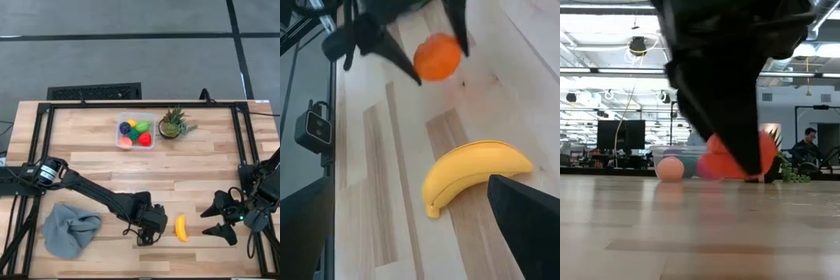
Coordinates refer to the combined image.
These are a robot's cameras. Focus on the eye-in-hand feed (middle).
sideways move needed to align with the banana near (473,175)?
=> Right 6.1 centimetres.
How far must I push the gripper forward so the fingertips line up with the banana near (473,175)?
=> About 8.9 centimetres.
